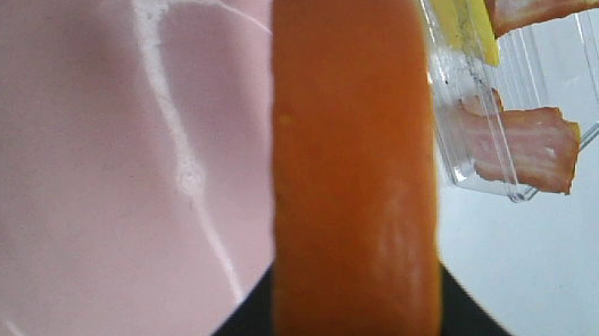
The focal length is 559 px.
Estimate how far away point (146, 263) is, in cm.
22.4
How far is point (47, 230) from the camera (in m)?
0.201
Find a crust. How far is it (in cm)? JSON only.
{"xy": [353, 170], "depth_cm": 6.5}
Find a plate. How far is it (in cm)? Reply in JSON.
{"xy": [93, 182], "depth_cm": 21.3}
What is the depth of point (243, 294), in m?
0.252
